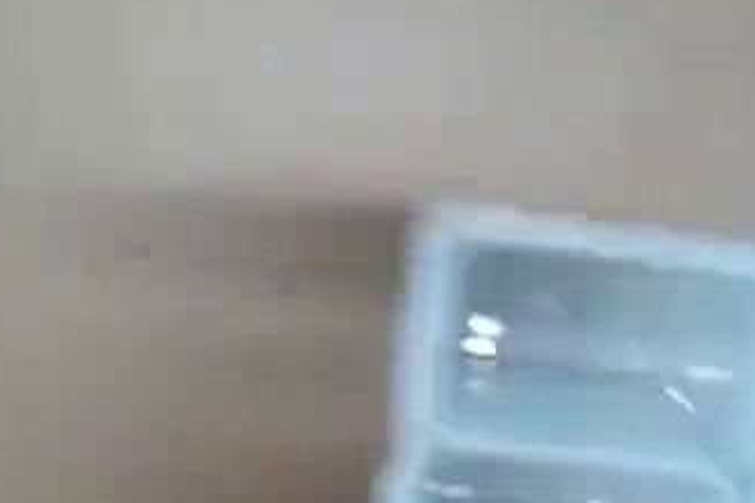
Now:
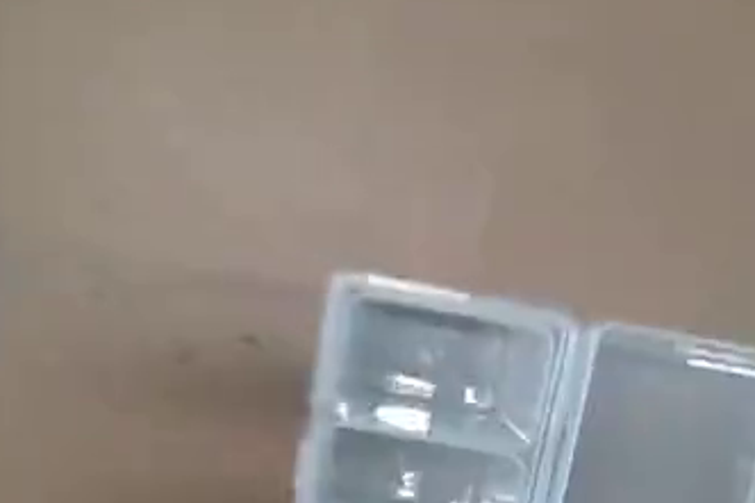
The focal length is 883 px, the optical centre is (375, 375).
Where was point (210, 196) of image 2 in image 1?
[229, 89]
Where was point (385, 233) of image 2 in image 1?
[493, 129]
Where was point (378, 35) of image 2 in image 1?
out of view
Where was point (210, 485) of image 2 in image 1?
[259, 500]
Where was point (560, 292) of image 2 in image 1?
out of view
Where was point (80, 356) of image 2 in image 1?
[64, 333]
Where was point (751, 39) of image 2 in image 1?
out of view
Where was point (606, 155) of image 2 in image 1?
out of view
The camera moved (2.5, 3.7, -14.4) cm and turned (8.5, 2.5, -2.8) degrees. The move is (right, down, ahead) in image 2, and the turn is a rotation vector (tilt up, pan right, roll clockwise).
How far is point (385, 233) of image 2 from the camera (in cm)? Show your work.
Match in image 1: (493, 129)
Lens distortion: small
Without the rotation = (493, 129) rotated by (-8.5, -2.5, 2.8) degrees = (459, 271)
Shift in x = 459 - 385 = 74 px
Pixels from centre = 459 - 375 = 84 px
Depth = (focal length × move right - pixels from centre × move ahead) / shift = (883 × 2.5 - 84 × (-14.4)) / 74 = (2207.5 - (-1209.6)) / 74 = 3417.1 / 74 = 46.2 cm
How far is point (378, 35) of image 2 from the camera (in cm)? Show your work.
Match in image 1: out of view, so can't triangulate
Depth by eye ≈ 45.2 cm
